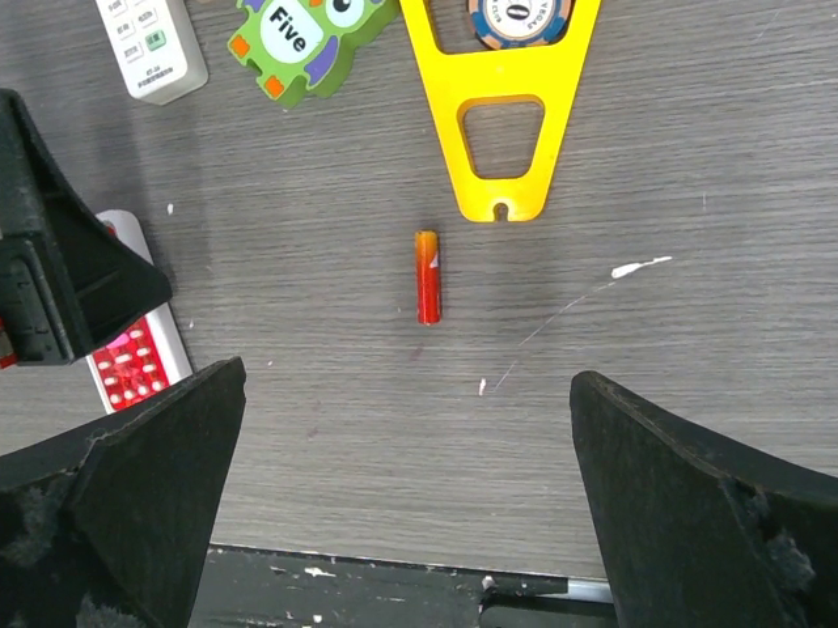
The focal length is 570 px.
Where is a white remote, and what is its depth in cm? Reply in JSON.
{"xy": [148, 25], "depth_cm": 26.5}
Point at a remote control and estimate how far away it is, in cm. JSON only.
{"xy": [140, 365], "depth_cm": 29.7}
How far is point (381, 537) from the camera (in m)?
0.298
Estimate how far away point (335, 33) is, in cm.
24.5
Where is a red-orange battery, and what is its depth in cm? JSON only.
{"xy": [430, 297], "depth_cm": 26.3}
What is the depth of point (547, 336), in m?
0.262
